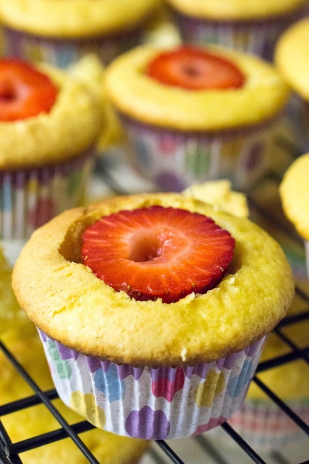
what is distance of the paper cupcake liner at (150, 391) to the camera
The camera is 9.8 in from the paper cupcake liner at (150, 391).
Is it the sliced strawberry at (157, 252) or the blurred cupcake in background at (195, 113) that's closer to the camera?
It's the sliced strawberry.
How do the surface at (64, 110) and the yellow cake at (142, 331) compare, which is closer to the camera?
The yellow cake at (142, 331), I think.
